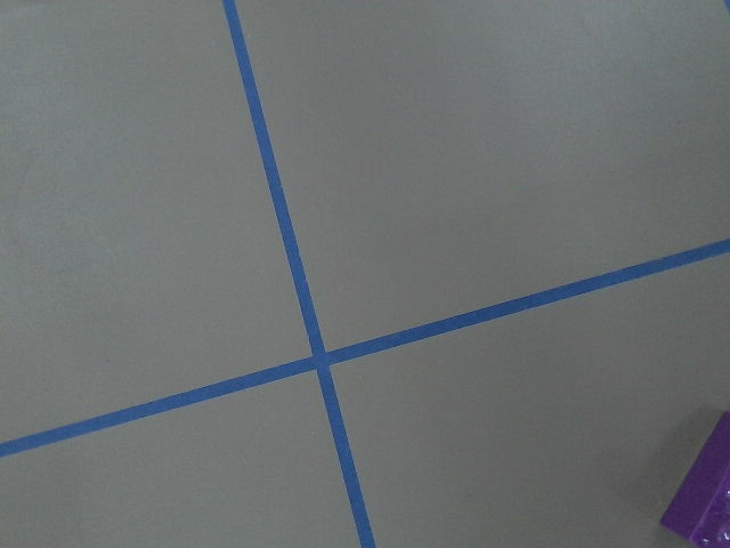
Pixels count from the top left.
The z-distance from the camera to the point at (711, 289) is 39.4 cm.
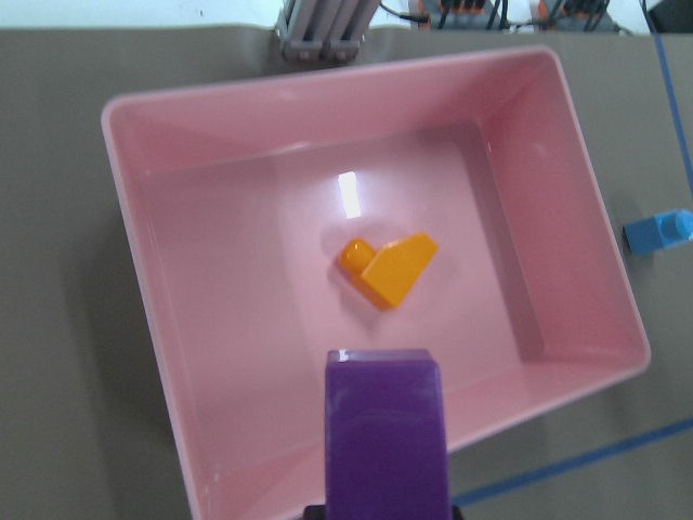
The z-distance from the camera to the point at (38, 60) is 36.9 cm.
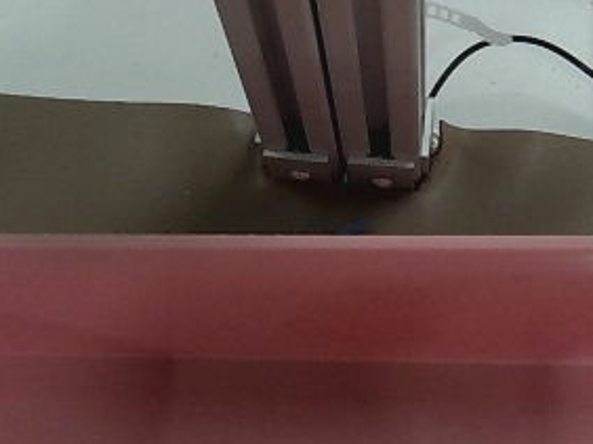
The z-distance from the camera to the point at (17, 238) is 29.3 cm.
